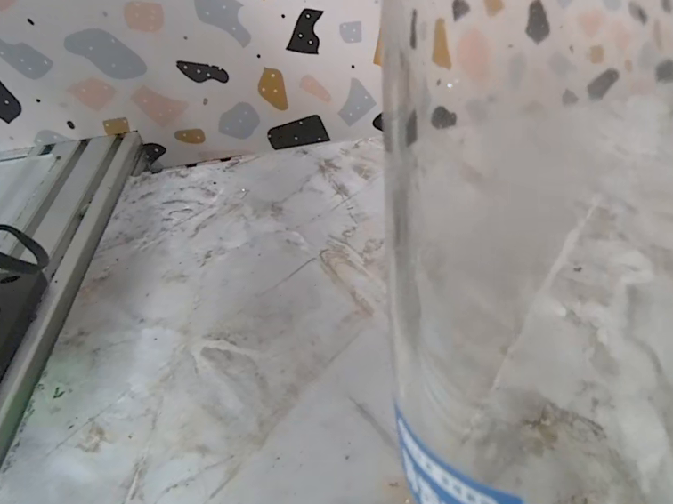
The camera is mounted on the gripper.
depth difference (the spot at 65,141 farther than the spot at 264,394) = 306 millimeters.
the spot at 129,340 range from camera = 390 millimeters.
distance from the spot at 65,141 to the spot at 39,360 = 298 millimeters.
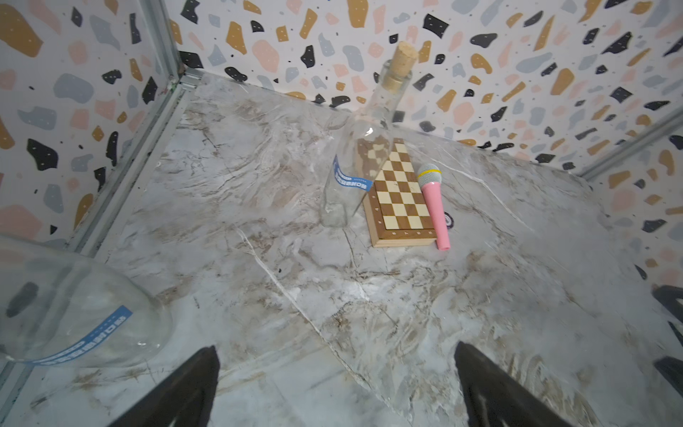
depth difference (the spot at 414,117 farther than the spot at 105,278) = 435 millimeters.
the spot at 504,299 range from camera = 455 millimeters.
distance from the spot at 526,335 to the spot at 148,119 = 807 millimeters.
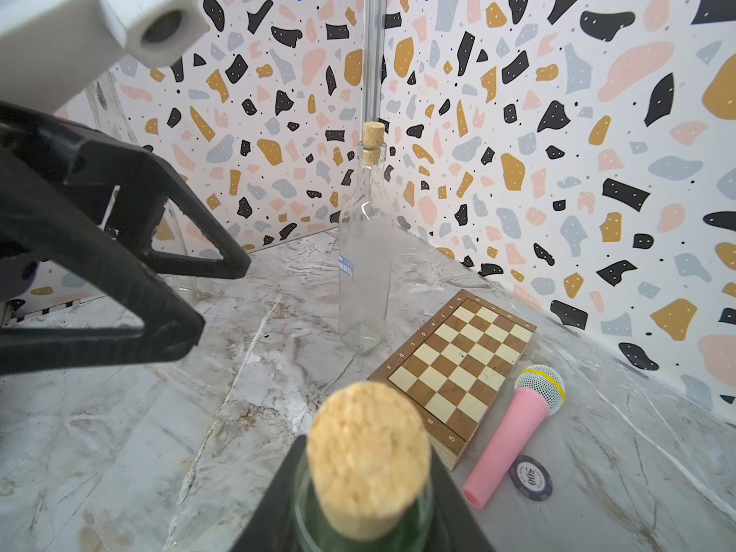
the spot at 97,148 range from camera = 130 millimeters.
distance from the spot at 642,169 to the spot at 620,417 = 295 millimeters.
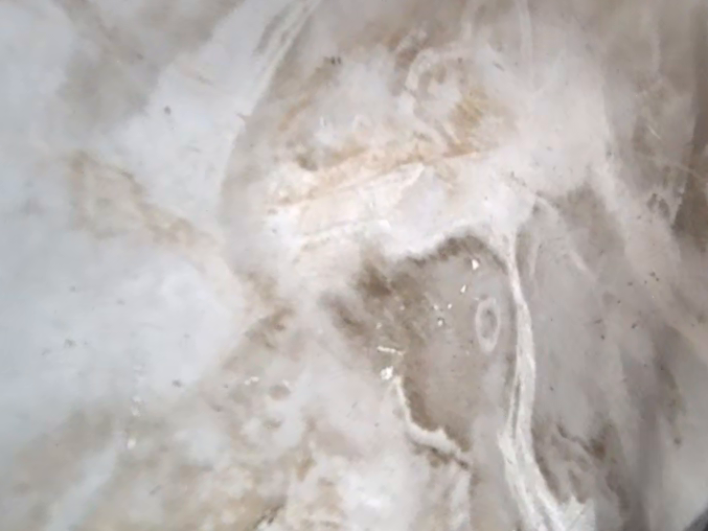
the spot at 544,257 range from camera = 133 millimeters.
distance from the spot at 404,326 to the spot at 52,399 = 53 millimeters.
